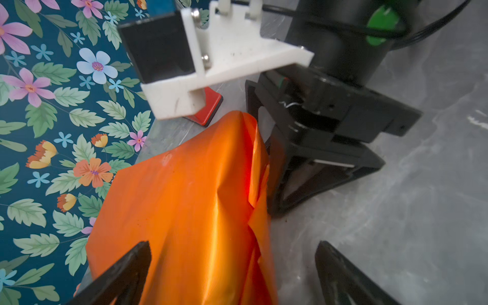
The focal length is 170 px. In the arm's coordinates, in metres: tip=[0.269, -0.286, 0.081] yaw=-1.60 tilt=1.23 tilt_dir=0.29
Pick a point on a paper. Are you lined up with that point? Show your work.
Paper: at (184, 198)
Spot straight below the gripper: (232, 253)
Error right in the picture ≈ -0.034 m
Error up in the picture ≈ 0.035 m
Picture right, in the arm's axes = (cos(yaw), sin(yaw)) = (cos(-1.60), sin(-1.60)) = (-0.029, -1.000)
Picture up, in the arm's axes = (-sin(yaw), cos(yaw)) = (1.000, -0.029)
Move = error right × picture right + error up × picture up = -0.034 × (-0.029, -1.000) + 0.035 × (1.000, -0.029) = (0.036, 0.033) m
New position = tip + move = (0.269, -0.286) + (0.036, 0.033) = (0.305, -0.253) m
Distance to move = √(0.036² + 0.033²) = 0.049 m
Lined up (within 0.02 m)? 0.049 ≥ 0.02, so no
